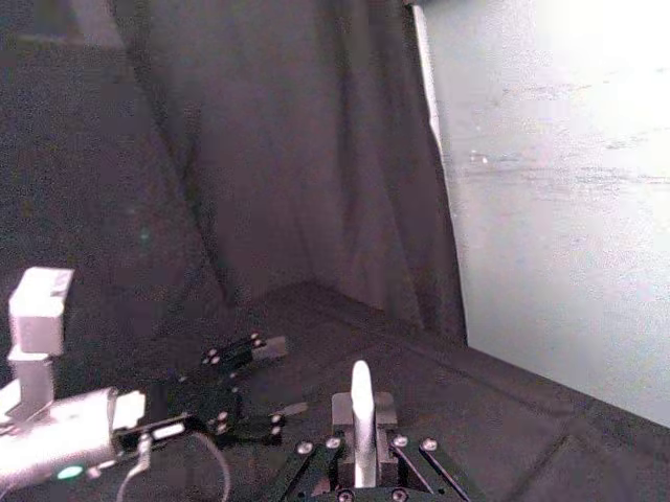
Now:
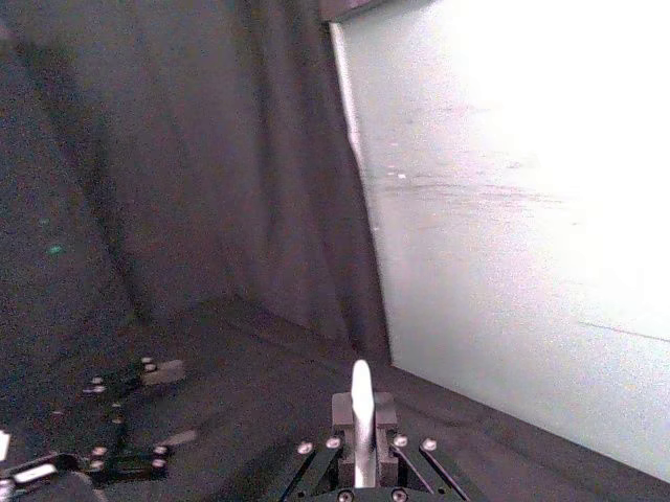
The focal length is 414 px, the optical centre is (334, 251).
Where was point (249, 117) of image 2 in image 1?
[330, 106]
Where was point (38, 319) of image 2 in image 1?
[140, 298]
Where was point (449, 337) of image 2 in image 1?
[531, 327]
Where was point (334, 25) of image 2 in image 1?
[417, 8]
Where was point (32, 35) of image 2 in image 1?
[140, 36]
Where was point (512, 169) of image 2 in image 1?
[611, 150]
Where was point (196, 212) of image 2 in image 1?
[278, 200]
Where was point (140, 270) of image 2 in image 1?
[228, 254]
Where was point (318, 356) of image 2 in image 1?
[406, 338]
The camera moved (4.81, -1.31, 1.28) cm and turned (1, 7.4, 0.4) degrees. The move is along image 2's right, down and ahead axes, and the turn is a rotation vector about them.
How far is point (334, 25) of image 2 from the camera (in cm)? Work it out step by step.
In image 1: (417, 8)
Lens distortion: small
With the camera's turn undone = (417, 8) rotated by (-1, -7.4, -0.4) degrees = (360, 21)
Disparity in x = 360 − 334 = 26 px
Pixels from centre = 360 − 334 = 26 px
Depth = (focal length × move right − pixels from centre × move ahead) ÷ disparity = (414 × 4.81 − 26 × 1.28) ÷ 26 = (1991.34 − 33.28) ÷ 26 = 1958.06 ÷ 26 = 75.3 cm
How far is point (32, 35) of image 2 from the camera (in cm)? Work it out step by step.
In image 1: (140, 36)
Lens distortion: small
With the camera's turn undone = (140, 36) rotated by (-1, -7.4, -0.4) degrees = (71, 31)
Disparity in x = 71 − 32 = 39 px
Pixels from centre = 71 − 334 = -263 px
Depth = (focal length × move right − pixels from centre × move ahead) ÷ disparity = (414 × 4.81 − (-263) × 1.28) ÷ 39 = (1991.34 − (-336.64)) ÷ 39 = 2327.98 ÷ 39 = 59.7 cm
